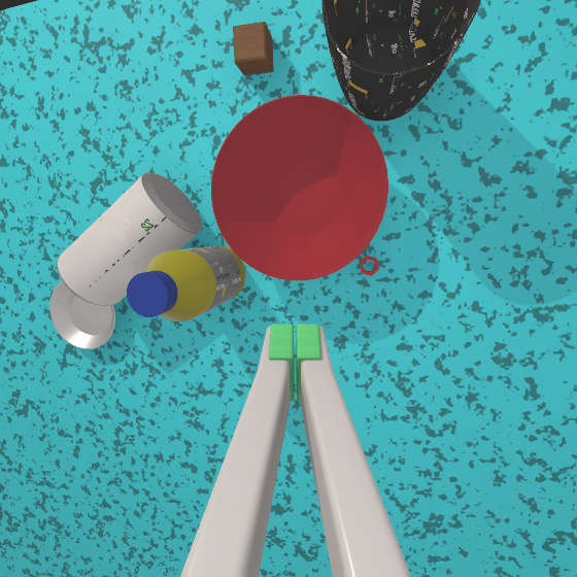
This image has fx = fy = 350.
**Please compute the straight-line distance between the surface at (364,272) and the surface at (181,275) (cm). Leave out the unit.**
15.7

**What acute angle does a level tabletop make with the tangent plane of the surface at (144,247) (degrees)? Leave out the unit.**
41

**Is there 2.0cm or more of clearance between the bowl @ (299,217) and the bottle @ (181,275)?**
No

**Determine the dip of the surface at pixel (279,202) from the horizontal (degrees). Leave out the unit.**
0

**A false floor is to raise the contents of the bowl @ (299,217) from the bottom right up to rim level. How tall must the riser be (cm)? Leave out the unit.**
4.1

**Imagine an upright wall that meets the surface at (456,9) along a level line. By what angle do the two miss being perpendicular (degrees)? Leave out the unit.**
88

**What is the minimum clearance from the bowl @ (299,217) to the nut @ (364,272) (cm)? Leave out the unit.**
2.6

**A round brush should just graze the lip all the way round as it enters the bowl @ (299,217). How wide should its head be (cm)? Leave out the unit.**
14.0

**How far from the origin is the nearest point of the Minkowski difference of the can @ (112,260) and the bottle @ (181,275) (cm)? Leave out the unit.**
0.8

